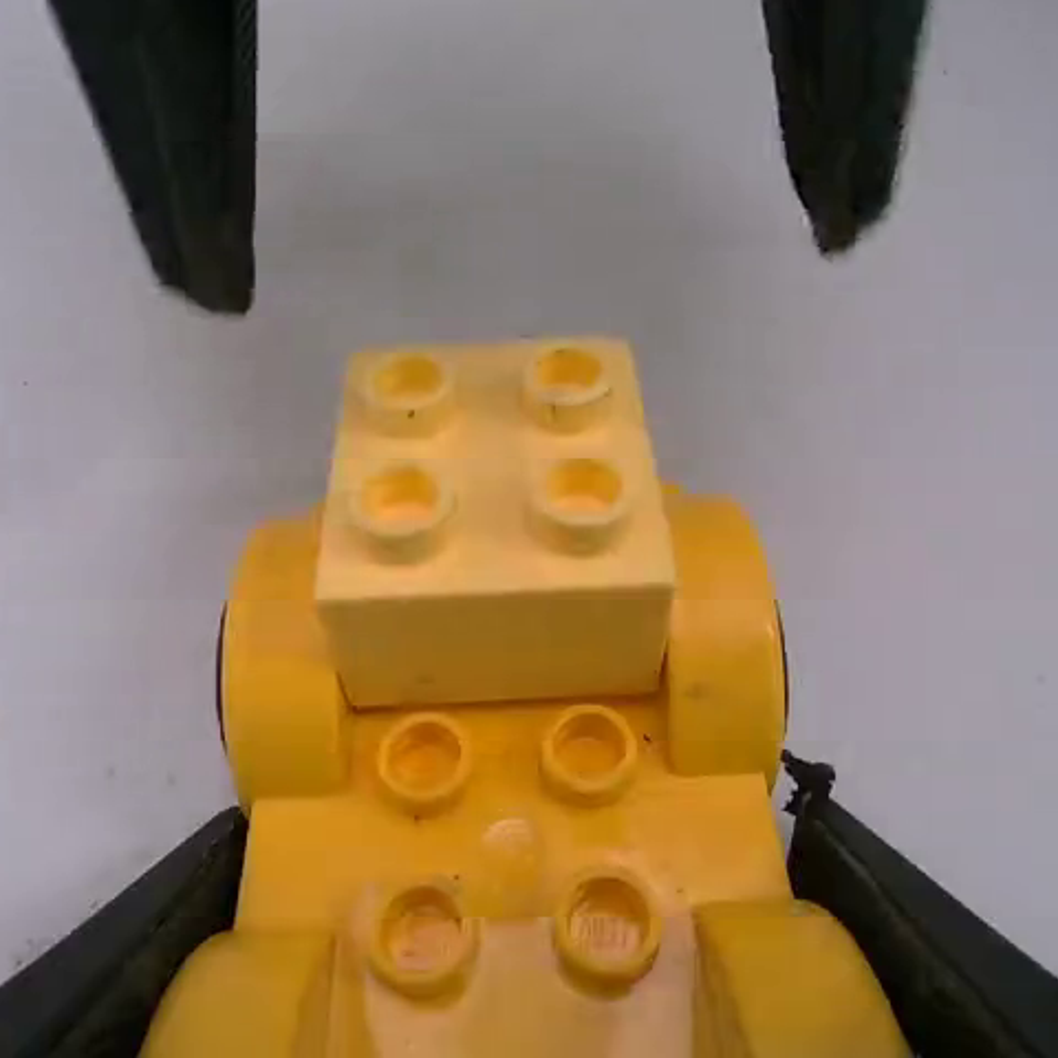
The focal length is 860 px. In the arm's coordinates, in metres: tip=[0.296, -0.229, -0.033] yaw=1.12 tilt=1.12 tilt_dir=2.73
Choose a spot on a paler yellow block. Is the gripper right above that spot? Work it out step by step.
Paler yellow block: at (494, 640)
Going straight down, the gripper lands at: (525, 849)
Offset right in the image ~ -0.001 m
Offset up in the image ~ 0.009 m
Image right, in the arm's axes = (cos(yaw), sin(yaw)) = (cos(1.12), sin(1.12)) = (0.436, 0.900)
Image up, in the arm's axes = (-sin(yaw), cos(yaw)) = (-0.900, 0.436)
Move = offset right * image right + offset up * image up = -0.001 * (0.436, 0.900) + 0.009 * (-0.900, 0.436) = (-0.009, 0.003) m
Goal = tip + move = (0.296, -0.229) + (-0.009, 0.003) = (0.287, -0.226) m
Distance to move = sqrt((-0.009)**2 + 0.003**2) = 0.009 m
Lined up (within 0.02 m)? 0.009 < 0.02, so yes
